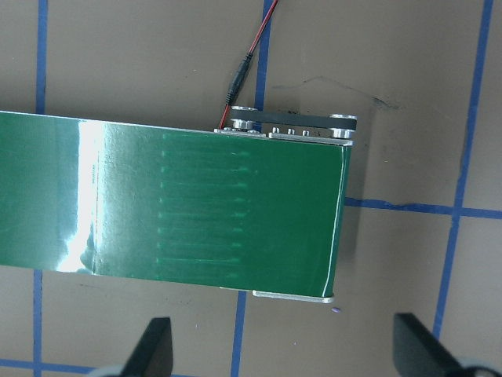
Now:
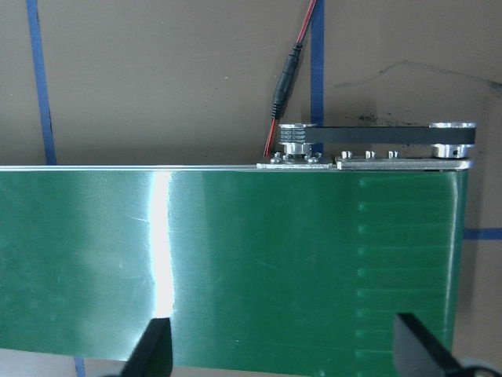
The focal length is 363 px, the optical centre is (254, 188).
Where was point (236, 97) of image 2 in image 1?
[201, 85]
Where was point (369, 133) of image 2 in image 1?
[292, 116]
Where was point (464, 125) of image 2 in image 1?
[350, 117]
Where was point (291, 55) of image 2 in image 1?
[244, 60]
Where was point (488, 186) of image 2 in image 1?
[369, 169]
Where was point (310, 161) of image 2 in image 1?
[251, 131]
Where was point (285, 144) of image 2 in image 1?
[234, 120]
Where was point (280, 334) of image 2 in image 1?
[218, 255]
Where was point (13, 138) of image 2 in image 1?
[8, 94]
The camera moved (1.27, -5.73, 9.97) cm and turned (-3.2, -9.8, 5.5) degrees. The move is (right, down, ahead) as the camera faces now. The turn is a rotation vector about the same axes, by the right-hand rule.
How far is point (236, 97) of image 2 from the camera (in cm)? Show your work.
Match in image 1: (201, 85)
Lens distortion: small
Without the rotation = (201, 85) rotated by (3.2, 9.8, -5.5) degrees = (252, 67)
Parallax in y = 67 - 97 = -30 px
Pixels from centre = 67 - 188 = -121 px
Depth = (focal length * move down - pixels from centre * move ahead) / parallax = (363 * (-5.73) - (-121) * 9.97) / (-30) = (-2079.99 - (-1206.37)) / (-30) = -873.62 / (-30) = 29.1 cm
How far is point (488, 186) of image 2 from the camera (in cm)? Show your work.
Match in image 1: (369, 169)
Lens distortion: small
Without the rotation = (369, 169) rotated by (3.2, 9.8, -5.5) degrees = (439, 131)
Parallax in y = 131 - 186 = -55 px
Pixels from centre = 131 - 188 = -57 px
Depth = (focal length * move down - pixels from centre * move ahead) / parallax = (363 * (-5.73) - (-57) * 9.97) / (-55) = (-2079.99 - (-568.29)) / (-55) = -1511.7 / (-55) = 27.5 cm
